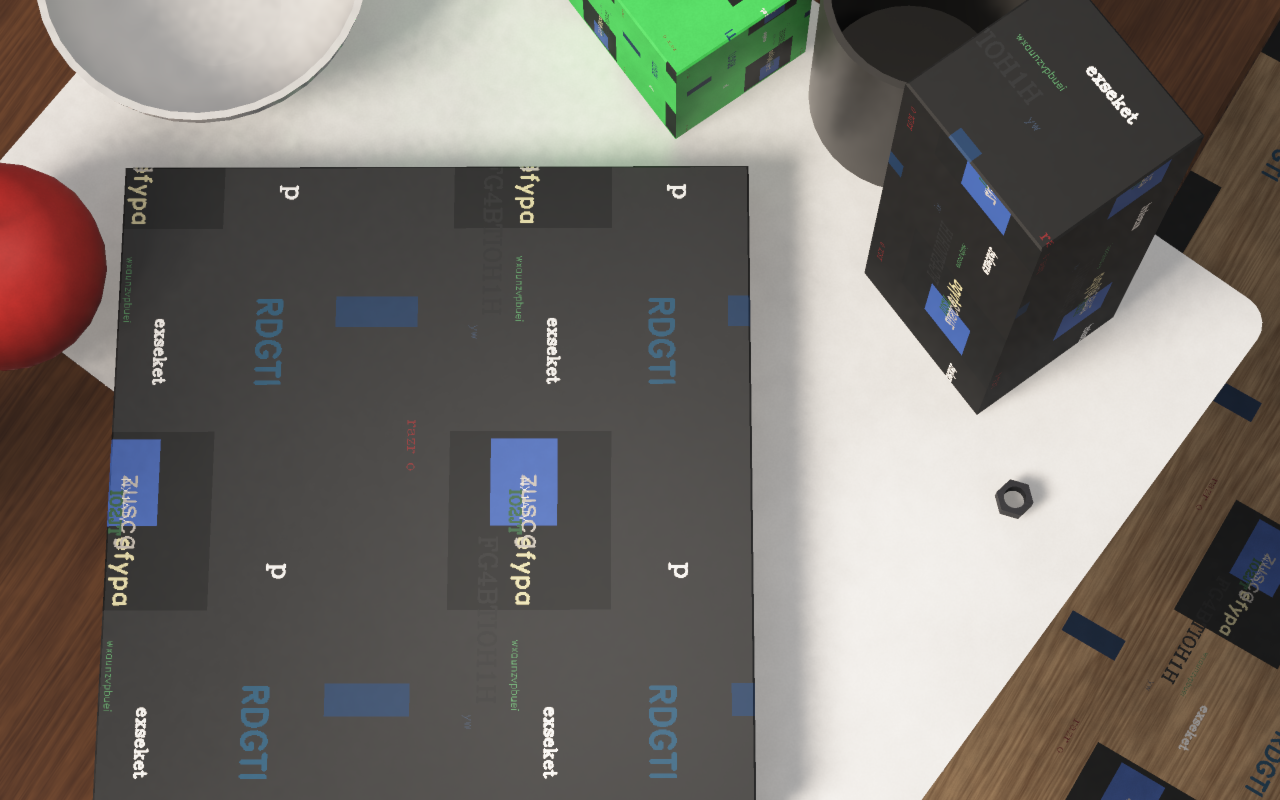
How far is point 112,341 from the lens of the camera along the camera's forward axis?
3.717 feet

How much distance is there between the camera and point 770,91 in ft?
3.807

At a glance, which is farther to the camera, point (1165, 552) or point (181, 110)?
point (1165, 552)

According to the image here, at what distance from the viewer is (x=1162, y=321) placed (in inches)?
44.58

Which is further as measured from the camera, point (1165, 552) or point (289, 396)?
point (1165, 552)

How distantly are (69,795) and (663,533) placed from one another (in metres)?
0.247

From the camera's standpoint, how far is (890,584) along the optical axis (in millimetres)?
1104

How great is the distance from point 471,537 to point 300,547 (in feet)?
0.213

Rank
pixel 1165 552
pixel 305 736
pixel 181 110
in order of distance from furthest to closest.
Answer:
pixel 1165 552, pixel 181 110, pixel 305 736

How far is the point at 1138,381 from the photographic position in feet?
3.693

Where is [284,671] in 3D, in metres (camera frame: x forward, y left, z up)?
(1.072, 0.133, -0.102)

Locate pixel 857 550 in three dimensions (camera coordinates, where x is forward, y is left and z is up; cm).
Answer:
(110.7, -8.4, -5.8)

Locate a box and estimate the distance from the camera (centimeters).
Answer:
(1024, 192), 93.7 centimeters

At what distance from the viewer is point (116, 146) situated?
115.6 cm

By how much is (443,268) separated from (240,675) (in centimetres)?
17.7

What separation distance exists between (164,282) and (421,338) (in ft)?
0.340

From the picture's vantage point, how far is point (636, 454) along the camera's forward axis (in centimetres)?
109.4

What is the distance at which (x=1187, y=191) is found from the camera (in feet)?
6.977
